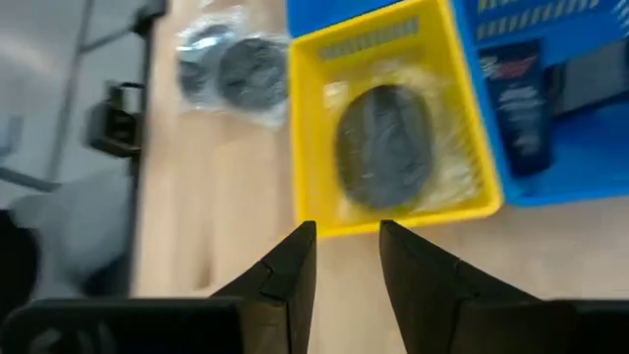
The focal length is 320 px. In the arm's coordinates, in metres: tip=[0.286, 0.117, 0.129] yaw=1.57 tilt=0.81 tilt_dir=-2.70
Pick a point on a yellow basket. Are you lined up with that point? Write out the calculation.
Yellow basket: pixel (411, 28)
Going straight down, the gripper lands at: (407, 265)
Offset right in the image ≈ 0.026 m
Offset up in the image ≈ 0.160 m
Image right, in the arm's axes = (cos(yaw), sin(yaw)) = (cos(1.57), sin(1.57)) = (0.001, 1.000)
Image up, in the arm's axes = (-sin(yaw), cos(yaw)) = (-1.000, 0.001)
Move = offset right × image right + offset up × image up = 0.026 × (0.001, 1.000) + 0.160 × (-1.000, 0.001) = (-0.160, 0.026) m
New position = tip + move = (0.286, 0.117) + (-0.160, 0.026) = (0.126, 0.143) m
Distance to move = √((-0.160)² + 0.026²) = 0.162 m
Lined up (within 0.02 m)? 0.162 ≥ 0.02, so no
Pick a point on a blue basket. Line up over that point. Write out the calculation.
Blue basket: pixel (586, 176)
Going straight down, the gripper lands at: (407, 265)
Offset right in the image ≈ 0.112 m
Offset up in the image ≈ 0.048 m
Image right, in the arm's axes = (cos(yaw), sin(yaw)) = (cos(1.57), sin(1.57)) = (0.001, 1.000)
Image up, in the arm's axes = (-sin(yaw), cos(yaw)) = (-1.000, 0.001)
Move = offset right × image right + offset up × image up = 0.112 × (0.001, 1.000) + 0.048 × (-1.000, 0.001) = (-0.048, 0.112) m
New position = tip + move = (0.286, 0.117) + (-0.048, 0.112) = (0.238, 0.229) m
Distance to move = √((-0.048)² + 0.112²) = 0.122 m
Lined up to begin with (within 0.02 m)? 0.122 ≥ 0.02, so no
